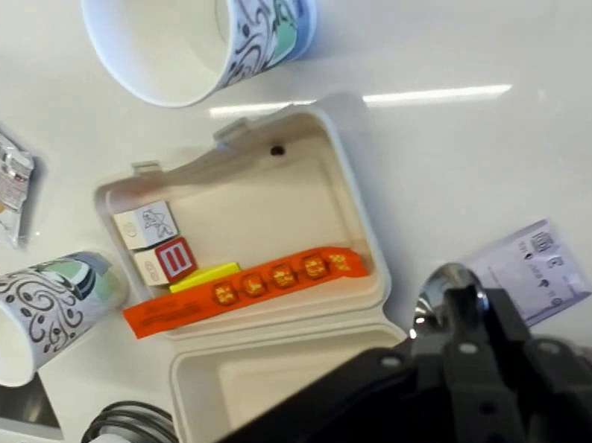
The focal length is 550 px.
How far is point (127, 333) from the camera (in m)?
0.54
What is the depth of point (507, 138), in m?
0.33
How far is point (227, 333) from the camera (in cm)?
45.6
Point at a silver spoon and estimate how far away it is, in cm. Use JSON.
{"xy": [431, 301], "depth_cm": 17.6}
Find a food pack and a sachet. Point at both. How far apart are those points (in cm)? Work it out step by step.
Food pack: pixel (283, 277), depth ≈ 41.5 cm
Sachet: pixel (534, 272), depth ≈ 35.6 cm
Gap in the image plane ≈ 17.3 cm
Depth gap = 41.5 - 35.6 = 5.9 cm
Straight-line distance = √(gap in the image plane² + depth gap²) = √(17.3² + 5.9²) = 18.3 cm
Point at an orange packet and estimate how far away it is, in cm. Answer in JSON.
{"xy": [252, 287], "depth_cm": 42.7}
